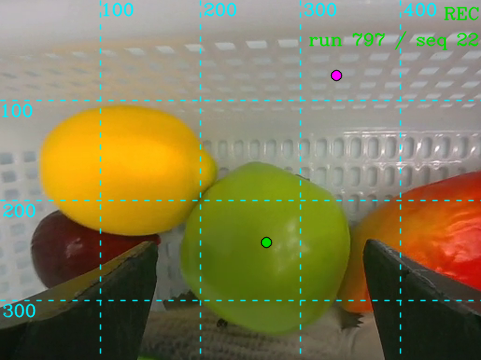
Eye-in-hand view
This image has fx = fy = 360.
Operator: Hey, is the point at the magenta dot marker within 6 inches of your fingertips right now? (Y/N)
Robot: Y
